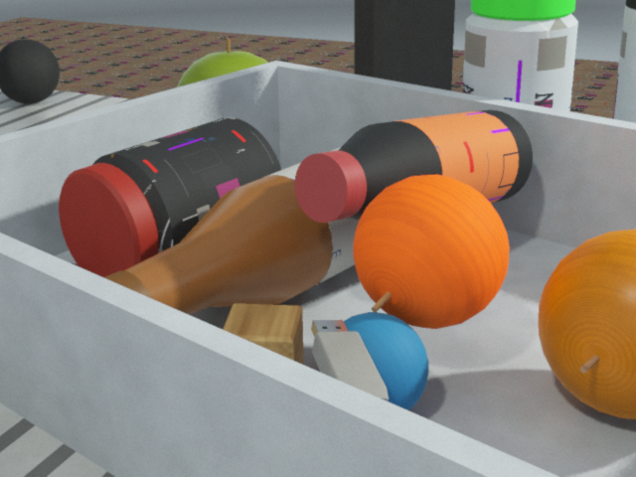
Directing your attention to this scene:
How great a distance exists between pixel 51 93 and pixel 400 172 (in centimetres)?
51.1

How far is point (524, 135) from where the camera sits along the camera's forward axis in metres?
0.492

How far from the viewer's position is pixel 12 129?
76.6 centimetres

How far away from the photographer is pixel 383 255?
36.8 centimetres

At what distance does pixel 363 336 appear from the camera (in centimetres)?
35.5

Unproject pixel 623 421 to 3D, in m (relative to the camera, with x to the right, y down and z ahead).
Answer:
(0.119, 0.071, 0.372)

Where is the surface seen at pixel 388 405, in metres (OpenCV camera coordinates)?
(0.019, 0.045, 0.255)

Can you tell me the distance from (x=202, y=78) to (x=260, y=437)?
1.345 feet

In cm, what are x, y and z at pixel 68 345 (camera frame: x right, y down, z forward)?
(-9.1, 3.9, 34.0)

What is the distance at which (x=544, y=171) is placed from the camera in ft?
1.714

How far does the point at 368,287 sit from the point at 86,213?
160 mm

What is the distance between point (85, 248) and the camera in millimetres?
476

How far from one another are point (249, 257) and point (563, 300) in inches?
5.60

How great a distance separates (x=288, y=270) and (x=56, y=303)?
0.129 m

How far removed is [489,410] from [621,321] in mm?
70

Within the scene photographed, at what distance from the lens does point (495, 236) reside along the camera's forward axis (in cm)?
37.0

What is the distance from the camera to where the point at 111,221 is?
0.453 meters

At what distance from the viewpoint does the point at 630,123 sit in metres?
0.491
